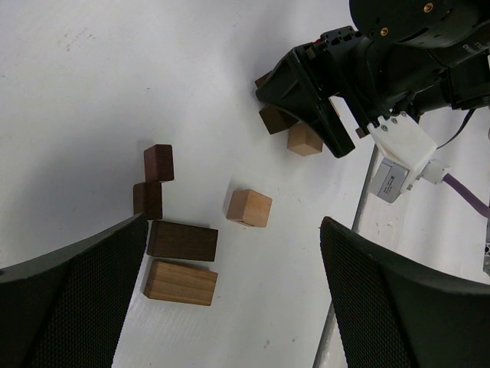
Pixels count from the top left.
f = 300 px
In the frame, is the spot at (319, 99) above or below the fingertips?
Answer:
above
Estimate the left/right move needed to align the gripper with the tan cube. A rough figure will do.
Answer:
1cm right
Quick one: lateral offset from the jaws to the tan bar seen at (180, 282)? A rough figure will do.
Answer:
5cm left
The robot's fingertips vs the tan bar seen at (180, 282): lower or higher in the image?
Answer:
higher
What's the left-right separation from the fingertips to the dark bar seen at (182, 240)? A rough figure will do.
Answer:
5cm left
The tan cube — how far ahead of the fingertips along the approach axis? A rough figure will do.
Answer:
8cm
